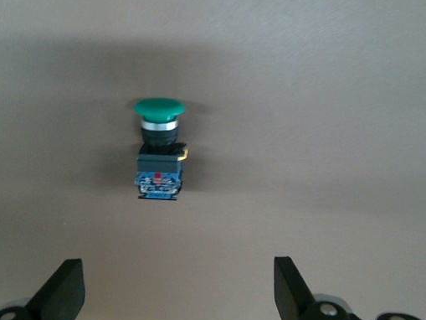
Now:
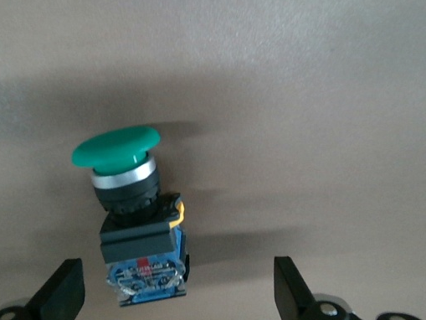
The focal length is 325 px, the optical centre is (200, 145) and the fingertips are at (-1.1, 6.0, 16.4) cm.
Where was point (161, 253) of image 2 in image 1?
[169, 172]
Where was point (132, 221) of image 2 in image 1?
[157, 151]
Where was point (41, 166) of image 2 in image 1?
[109, 107]
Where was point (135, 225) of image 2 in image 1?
[158, 154]
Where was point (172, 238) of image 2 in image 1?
[177, 166]
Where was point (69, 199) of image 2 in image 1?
[120, 131]
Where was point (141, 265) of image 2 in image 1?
[156, 177]
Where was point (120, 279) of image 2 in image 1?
[142, 182]
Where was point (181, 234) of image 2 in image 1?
[181, 167]
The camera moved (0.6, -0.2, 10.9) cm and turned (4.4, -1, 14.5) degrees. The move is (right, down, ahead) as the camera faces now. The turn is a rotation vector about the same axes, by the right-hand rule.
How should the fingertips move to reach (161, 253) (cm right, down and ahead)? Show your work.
Match in image 1: (169, 172)
Lens distortion: small
Without the rotation = (169, 172) rotated by (-4.4, 1, -14.5) degrees = (185, 203)
Parallax in y = 203 − 253 = -50 px
Pixels from centre = 203 − 145 = 58 px
Depth = (focal length × move down − pixels from centre × move ahead) / parallax = (325 × (-0.2) − 58 × 10.9) / (-50) = (-65 − 632.2) / (-50) = -697.2 / (-50) = 13.9 cm
Right of the camera = (x − centre x) × depth / focal length = (161 − 200) × 13.9 / 325 = -1.7 cm
Down from the camera = (y − centre y) × depth / focal length = (253 − 145) × 13.9 / 325 = 4.6 cm
From the fingertips = (right, down, depth) − fingertips = (-1.7, 4.6, 13.9) − (-1.1, 6.0, 16.4) = (-0.6, -1.4, -2.5) cm
Would closing now pinch that exact spot? maybe
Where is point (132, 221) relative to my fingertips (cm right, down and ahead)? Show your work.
Match in image 1: (157, 151)
Lens distortion: small
Without the rotation = (157, 151) rotated by (-4.4, 1, -14.5) degrees = (169, 186)
Parallax in x = 169 − 132 = 37 px
Pixels from centre = 169 − 200 = -31 px
Depth = (focal length × move right − pixels from centre × move ahead) / parallax = (325 × 0.6 − (-31) × 10.9) / 37 = (195 − (-337.9)) / 37 = 532.9 / 37 = 14.4 cm
Right of the camera = (x − centre x) × depth / focal length = (132 − 200) × 14.4 / 325 = -3.0 cm
Down from the camera = (y − centre y) × depth / focal length = (221 − 145) × 14.4 / 325 = 3.4 cm
From the fingertips = (right, down, depth) − fingertips = (-3.0, 3.4, 14.4) − (-1.1, 6.0, 16.4) = (-1.9, -2.6, -2.0) cm
Would closing now pinch that exact spot? no
